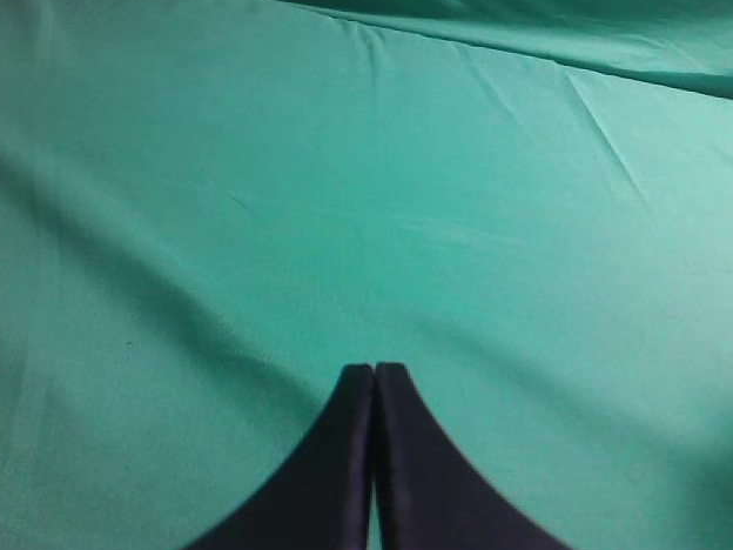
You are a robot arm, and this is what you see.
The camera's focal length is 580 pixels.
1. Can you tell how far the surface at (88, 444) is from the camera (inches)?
Estimated at 9.6 in.
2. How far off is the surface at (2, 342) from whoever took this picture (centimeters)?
It's roughly 27.1 cm from the lens.
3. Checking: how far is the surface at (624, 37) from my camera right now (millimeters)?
564 mm or so.
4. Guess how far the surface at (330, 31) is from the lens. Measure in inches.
The surface at (330, 31) sits about 20.8 in away.
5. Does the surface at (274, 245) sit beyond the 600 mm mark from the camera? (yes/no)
No.
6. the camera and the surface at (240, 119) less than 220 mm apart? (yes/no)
No.
